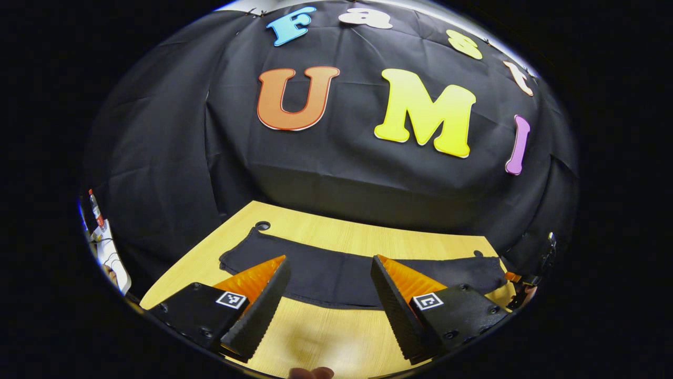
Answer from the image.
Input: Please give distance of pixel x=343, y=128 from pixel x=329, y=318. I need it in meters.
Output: 0.570 m
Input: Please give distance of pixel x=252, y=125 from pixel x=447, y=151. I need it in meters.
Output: 0.699 m
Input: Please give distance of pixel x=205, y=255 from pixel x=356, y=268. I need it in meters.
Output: 0.408 m
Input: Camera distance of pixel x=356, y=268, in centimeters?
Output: 38.3 cm
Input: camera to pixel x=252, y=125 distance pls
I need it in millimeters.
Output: 536 mm
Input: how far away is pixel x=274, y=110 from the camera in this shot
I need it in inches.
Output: 20.0 in
